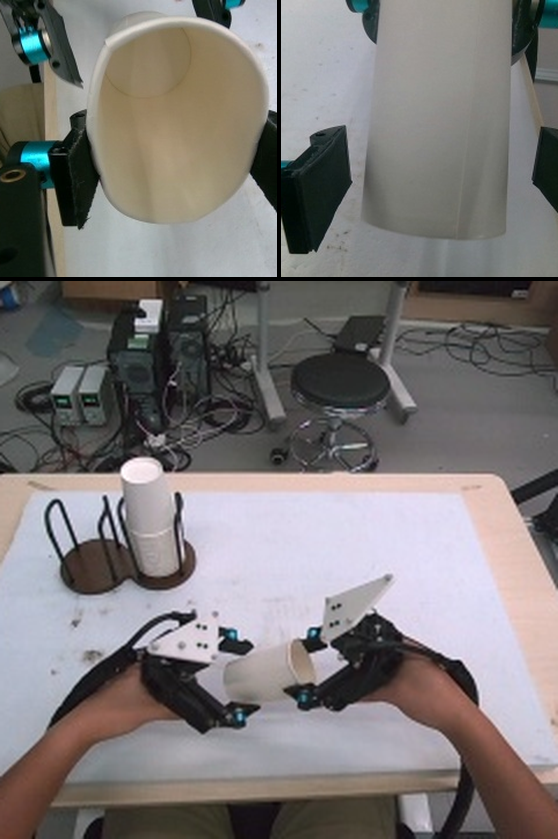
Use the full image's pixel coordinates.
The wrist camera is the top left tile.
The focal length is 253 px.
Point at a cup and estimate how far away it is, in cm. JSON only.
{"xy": [169, 144], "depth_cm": 13.7}
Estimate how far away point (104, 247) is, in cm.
18.1
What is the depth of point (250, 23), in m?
0.272
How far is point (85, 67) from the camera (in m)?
0.255
